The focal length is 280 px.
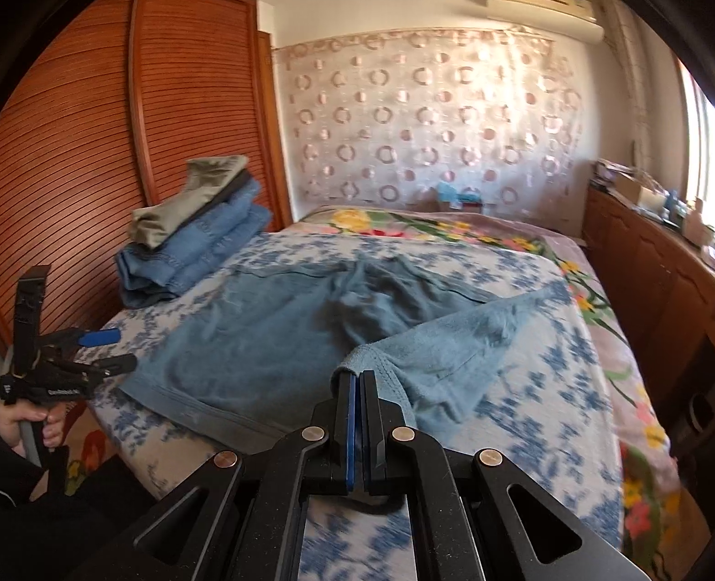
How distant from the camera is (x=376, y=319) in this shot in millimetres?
289

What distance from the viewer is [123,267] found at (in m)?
0.321

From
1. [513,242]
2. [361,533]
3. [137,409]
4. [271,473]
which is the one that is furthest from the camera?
[513,242]

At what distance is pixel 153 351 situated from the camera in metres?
0.280

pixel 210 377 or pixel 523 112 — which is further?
pixel 523 112

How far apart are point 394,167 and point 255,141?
1173mm

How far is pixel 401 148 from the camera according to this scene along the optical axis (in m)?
1.952

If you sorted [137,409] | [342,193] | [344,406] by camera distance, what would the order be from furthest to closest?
[342,193], [137,409], [344,406]

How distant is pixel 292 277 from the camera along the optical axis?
39.4 cm

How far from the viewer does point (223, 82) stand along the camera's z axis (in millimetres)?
905

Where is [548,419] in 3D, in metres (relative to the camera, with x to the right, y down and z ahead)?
(0.170, 0.110, 0.189)

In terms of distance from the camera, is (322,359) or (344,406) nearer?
(344,406)

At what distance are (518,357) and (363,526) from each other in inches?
8.59

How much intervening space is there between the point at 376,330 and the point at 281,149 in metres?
2.420

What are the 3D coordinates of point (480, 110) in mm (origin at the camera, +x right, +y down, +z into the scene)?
(880, -1308, 1602)

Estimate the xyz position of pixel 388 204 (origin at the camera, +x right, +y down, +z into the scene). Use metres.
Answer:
(0.247, -0.700, 2.223)

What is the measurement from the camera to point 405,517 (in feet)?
0.470

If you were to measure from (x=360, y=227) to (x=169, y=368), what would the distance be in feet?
3.964

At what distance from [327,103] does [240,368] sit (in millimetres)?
2297

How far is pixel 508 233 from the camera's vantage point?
122.7cm

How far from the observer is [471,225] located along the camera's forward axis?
131.7 cm

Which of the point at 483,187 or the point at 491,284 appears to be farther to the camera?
the point at 483,187

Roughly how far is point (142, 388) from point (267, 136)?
1402 millimetres
